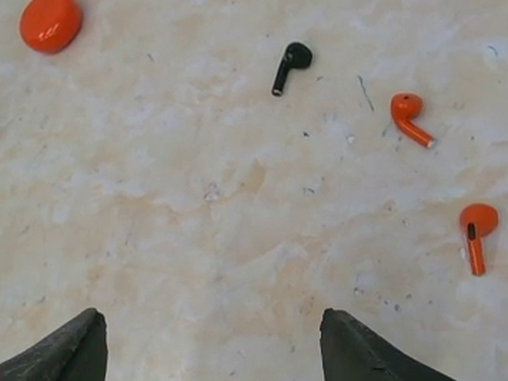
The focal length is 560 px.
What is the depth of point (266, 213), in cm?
30.6
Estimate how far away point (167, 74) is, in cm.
36.5
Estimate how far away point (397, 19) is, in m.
0.310
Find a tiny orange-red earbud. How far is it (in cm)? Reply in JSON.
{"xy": [407, 104], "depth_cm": 28.1}
